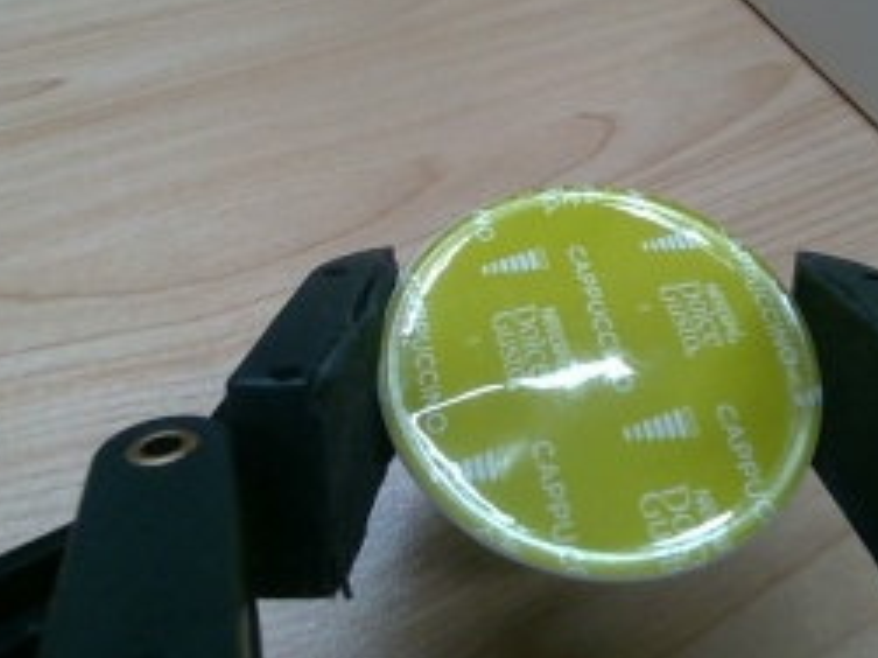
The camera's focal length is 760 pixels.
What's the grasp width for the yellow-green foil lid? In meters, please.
0.046

